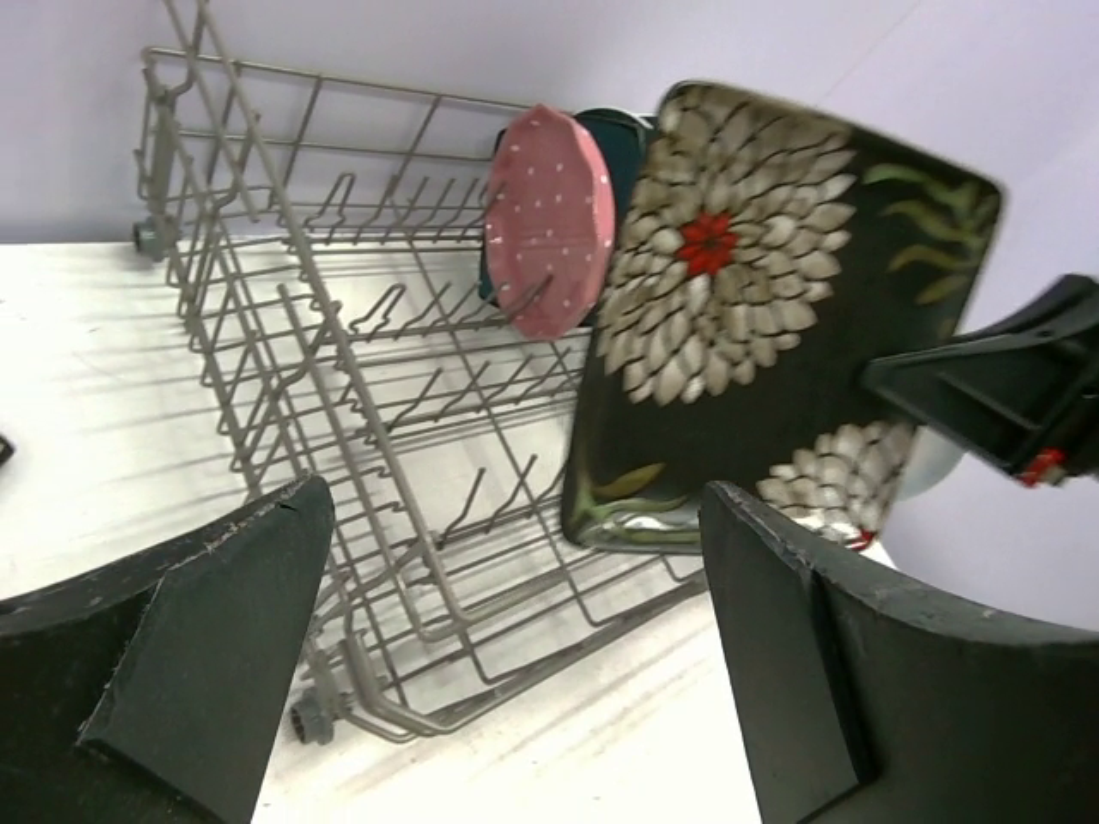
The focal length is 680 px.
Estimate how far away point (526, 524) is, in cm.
59.3
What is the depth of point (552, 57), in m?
0.599
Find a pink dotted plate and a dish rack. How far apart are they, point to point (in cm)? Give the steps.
Pink dotted plate: pixel (552, 215), depth ≈ 57.2 cm
Dish rack: pixel (315, 198), depth ≈ 61.3 cm
Difference in the image plane ≈ 21.7 cm
Depth difference = 61.3 - 57.2 = 4.1 cm
Total distance = sqrt(difference in the image plane^2 + depth difference^2) = sqrt(21.7^2 + 4.1^2) = 22.1 cm
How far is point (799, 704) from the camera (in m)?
0.092
